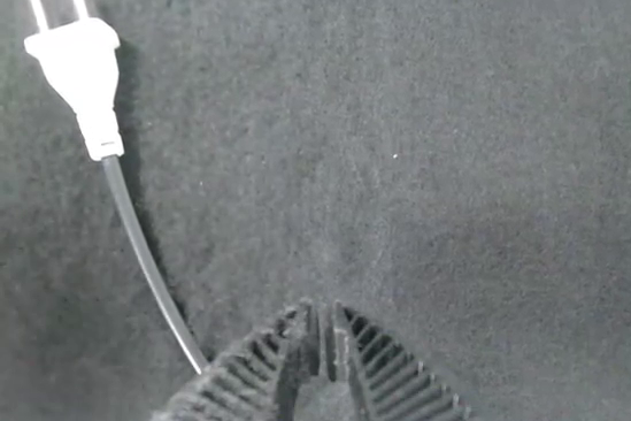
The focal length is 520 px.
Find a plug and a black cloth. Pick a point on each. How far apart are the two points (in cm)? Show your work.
Plug: pixel (75, 53), depth ≈ 15.3 cm
Black cloth: pixel (489, 163), depth ≈ 15.6 cm
Gap in the image plane ≈ 12.6 cm
Depth gap = 15.6 − 15.3 = 0.3 cm
Straight-line distance = √(gap in the image plane² + depth gap²) = √(12.6² + 0.3²) = 12.6 cm
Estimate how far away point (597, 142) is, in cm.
15.4
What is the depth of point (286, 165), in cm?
16.0
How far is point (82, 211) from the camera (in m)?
0.164
